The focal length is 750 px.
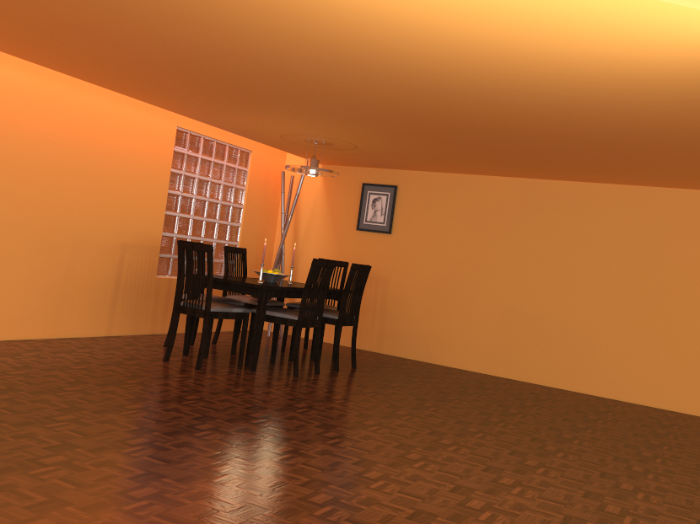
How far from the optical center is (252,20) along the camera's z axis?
2.93 meters

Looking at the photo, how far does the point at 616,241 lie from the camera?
19.9 feet

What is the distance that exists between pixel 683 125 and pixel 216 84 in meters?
2.50

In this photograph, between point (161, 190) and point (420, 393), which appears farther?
point (161, 190)

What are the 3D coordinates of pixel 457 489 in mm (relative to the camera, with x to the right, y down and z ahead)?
(414, 880, 2914)

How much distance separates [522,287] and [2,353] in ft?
13.3

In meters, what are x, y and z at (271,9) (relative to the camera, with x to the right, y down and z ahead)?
(-0.29, -0.94, 2.77)

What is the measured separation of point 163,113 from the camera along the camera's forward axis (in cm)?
589

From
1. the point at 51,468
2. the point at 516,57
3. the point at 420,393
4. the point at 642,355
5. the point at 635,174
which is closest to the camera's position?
the point at 51,468

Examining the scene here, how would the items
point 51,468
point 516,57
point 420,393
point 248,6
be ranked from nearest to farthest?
point 51,468, point 248,6, point 516,57, point 420,393

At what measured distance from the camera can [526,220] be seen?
21.0ft

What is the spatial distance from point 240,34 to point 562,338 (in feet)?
13.5

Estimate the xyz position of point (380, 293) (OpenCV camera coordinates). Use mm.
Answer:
(286, 294, 6980)

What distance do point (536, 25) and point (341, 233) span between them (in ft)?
15.5

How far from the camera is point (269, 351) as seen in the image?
603cm

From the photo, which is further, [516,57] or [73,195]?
[73,195]

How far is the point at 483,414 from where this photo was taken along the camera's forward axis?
4592 millimetres

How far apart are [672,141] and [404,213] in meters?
3.04

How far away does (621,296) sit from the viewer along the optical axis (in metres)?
6.02

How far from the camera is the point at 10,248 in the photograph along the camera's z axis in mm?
4804

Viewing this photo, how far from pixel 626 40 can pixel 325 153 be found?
4.09m

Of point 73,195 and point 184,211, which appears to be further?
point 184,211

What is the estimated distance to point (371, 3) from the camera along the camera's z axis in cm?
257
